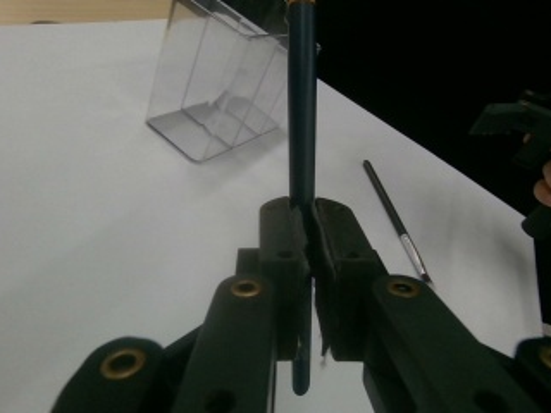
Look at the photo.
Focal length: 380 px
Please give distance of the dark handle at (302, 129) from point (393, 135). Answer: About 42.0 cm.
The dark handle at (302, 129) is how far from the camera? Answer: Roughly 9.0 cm from the viewpoint.
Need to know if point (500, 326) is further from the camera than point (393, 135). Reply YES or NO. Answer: NO.
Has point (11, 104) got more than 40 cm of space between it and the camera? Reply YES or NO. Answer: NO.
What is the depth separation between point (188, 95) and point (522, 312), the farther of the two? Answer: Estimated 6.7 cm.
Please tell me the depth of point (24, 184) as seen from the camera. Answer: About 20.1 cm.
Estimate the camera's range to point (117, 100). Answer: Somewhere near 29.0 cm.
